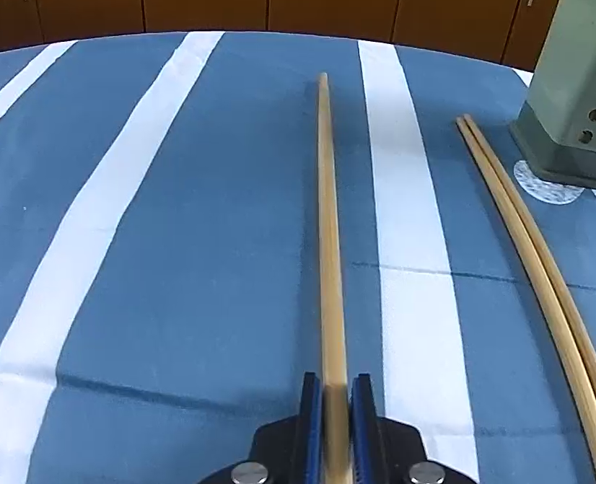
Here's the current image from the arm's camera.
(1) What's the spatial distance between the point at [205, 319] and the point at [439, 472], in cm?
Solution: 9.3 cm
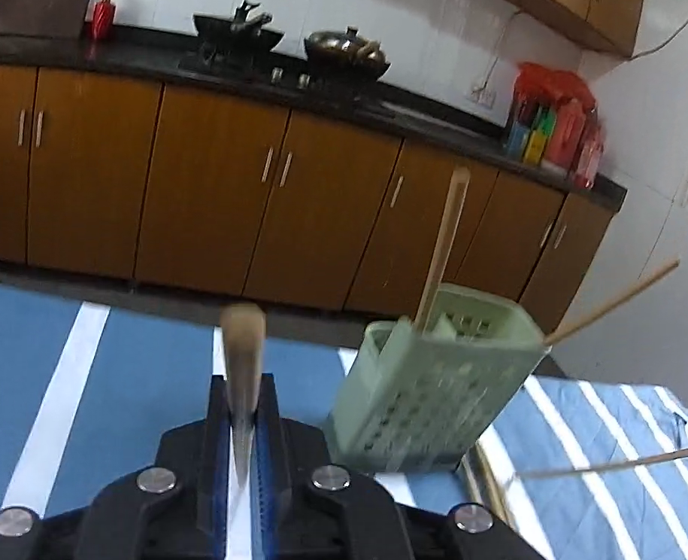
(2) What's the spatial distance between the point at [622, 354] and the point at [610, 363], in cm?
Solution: 7.4 cm
